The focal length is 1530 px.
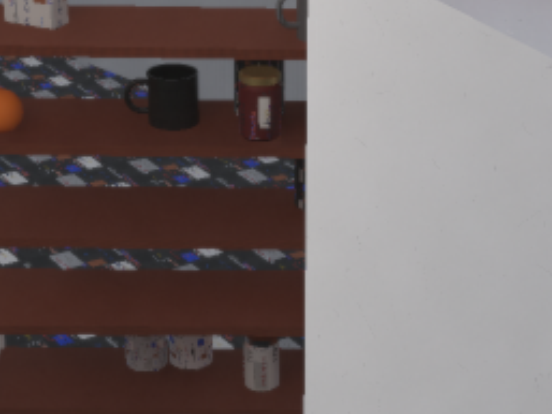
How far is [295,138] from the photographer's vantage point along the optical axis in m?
2.39

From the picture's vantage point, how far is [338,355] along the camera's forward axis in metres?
0.96

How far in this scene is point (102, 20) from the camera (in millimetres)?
2412

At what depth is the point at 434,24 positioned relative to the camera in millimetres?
788

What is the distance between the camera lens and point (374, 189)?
88.0cm

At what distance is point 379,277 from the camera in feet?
2.94

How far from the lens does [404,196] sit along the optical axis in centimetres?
84.9
